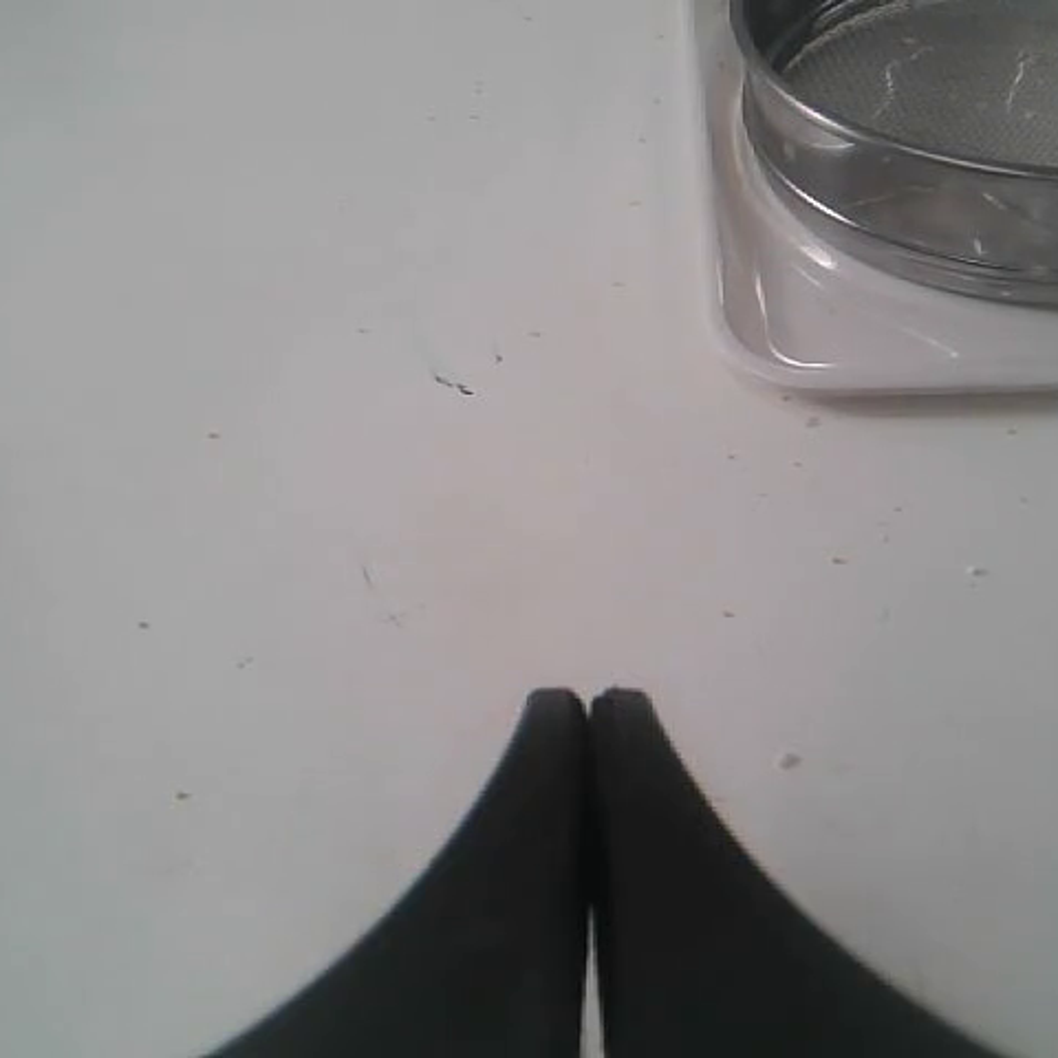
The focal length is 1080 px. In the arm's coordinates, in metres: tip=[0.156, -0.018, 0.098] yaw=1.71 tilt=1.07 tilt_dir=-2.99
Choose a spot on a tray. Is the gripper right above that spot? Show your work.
Tray: pixel (816, 333)
Where the gripper would land: (588, 1030)
Error right in the picture ≈ 0.068 m
Error up in the picture ≈ 0.188 m
Picture right, in the arm's axes = (cos(yaw), sin(yaw)) = (cos(1.71), sin(1.71)) = (-0.139, 0.990)
Picture up, in the arm's axes = (-sin(yaw), cos(yaw)) = (-0.990, -0.139)
Move = error right × picture right + error up × picture up = 0.068 × (-0.139, 0.990) + 0.188 × (-0.990, -0.139) = (-0.196, 0.041) m
New position = tip + move = (0.156, -0.018) + (-0.196, 0.041) = (-0.040, 0.023) m
Length of the move = √((-0.196)² + 0.041²) = 0.200 m
Lined up (within 0.02 m)? 0.200 ≥ 0.02, so no
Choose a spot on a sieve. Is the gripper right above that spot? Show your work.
Sieve: pixel (1017, 133)
Where the gripper would land: (588, 1030)
Error right in the picture ≈ 0.149 m
Error up in the picture ≈ 0.285 m
Picture right, in the arm's axes = (cos(yaw), sin(yaw)) = (cos(1.71), sin(1.71)) = (-0.139, 0.990)
Picture up, in the arm's axes = (-sin(yaw), cos(yaw)) = (-0.990, -0.139)
Move = error right × picture right + error up × picture up = 0.149 × (-0.139, 0.990) + 0.285 × (-0.990, -0.139) = (-0.303, 0.108) m
New position = tip + move = (0.156, -0.018) + (-0.303, 0.108) = (-0.147, 0.090) m
Length of the move = √((-0.303)² + 0.108²) = 0.322 m
Lined up (within 0.02 m)? 0.322 ≥ 0.02, so no
